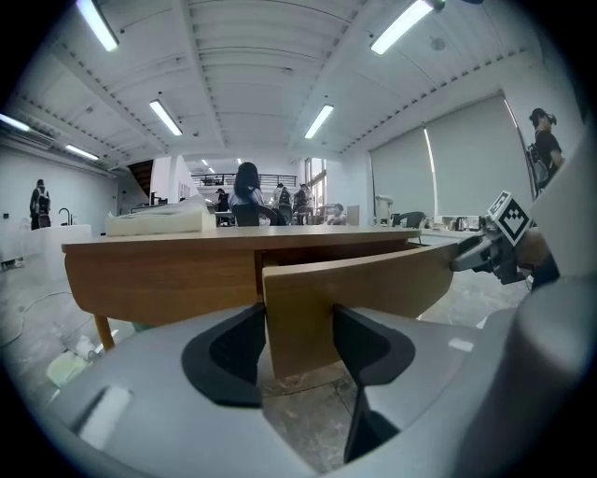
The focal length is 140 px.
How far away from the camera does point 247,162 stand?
1.399 meters

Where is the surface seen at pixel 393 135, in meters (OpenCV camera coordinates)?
(2.336, -2.469, 2.625)

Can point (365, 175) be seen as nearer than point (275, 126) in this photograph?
No

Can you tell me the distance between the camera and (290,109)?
2450 mm

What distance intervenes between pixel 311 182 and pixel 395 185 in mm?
3837

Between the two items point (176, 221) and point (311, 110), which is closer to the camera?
point (176, 221)

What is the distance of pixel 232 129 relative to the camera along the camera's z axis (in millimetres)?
2933

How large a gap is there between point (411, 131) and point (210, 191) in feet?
23.832

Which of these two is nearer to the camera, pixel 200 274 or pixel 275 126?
pixel 200 274

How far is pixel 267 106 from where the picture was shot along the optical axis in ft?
7.590

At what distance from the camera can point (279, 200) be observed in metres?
2.803

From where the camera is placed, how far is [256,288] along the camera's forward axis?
7.35 inches

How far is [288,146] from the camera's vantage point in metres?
3.863

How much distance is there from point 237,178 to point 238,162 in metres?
5.207

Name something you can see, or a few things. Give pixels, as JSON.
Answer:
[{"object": "panel", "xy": [373, 279]}]

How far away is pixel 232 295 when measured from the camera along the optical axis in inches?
7.00

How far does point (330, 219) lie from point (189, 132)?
4186mm

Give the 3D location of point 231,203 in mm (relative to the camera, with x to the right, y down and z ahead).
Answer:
(-714, -353, 1427)
